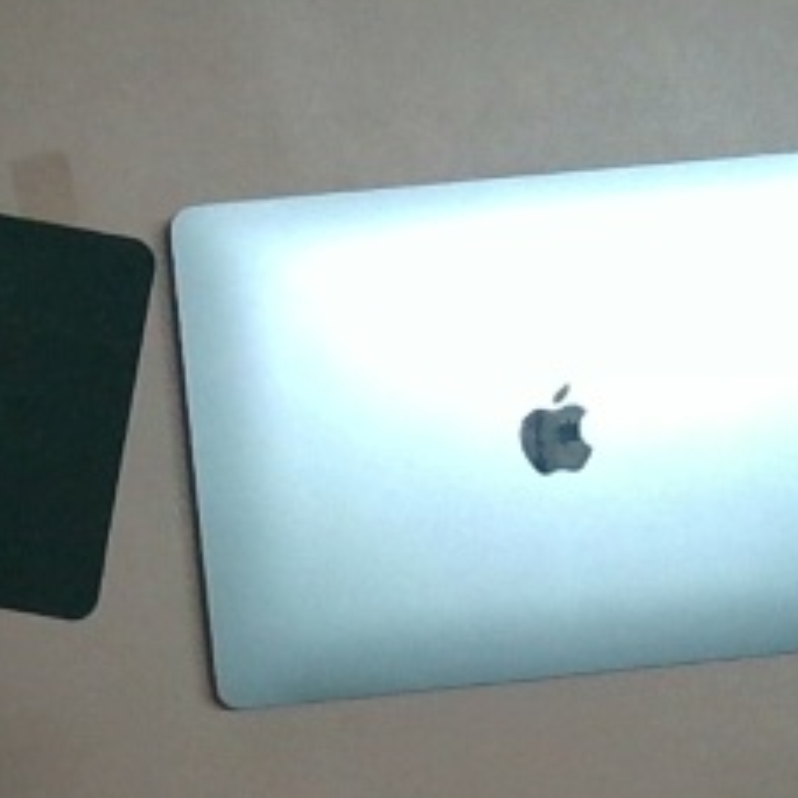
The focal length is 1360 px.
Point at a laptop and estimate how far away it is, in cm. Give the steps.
Pixel: (530, 425)
Endpoints: (527, 179), (572, 674)
Size in the image = √((572 - 527)² + (674 - 179)²) = 497 px
Real size ≈ 21.0 cm
Depth = focal length × real size / size in the image = 1360 × 21.0 / 497 = 57.5 cm
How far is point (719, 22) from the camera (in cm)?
56.3
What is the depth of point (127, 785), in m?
0.592
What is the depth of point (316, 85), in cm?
56.1
